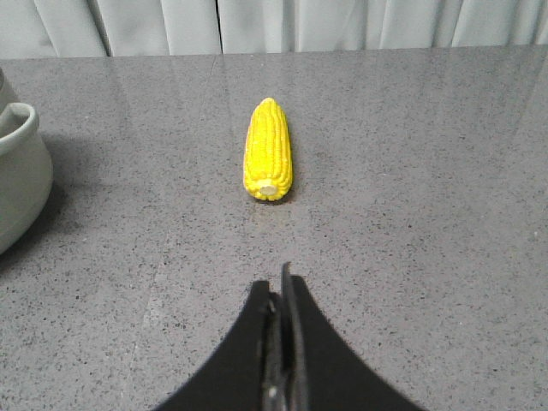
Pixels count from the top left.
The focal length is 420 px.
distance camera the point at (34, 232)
42.2 centimeters
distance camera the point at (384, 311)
34.3 centimeters
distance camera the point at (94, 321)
34.5 centimeters
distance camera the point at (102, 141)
53.8 centimeters
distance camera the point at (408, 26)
68.6 centimeters
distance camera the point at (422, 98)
59.2 centimeters
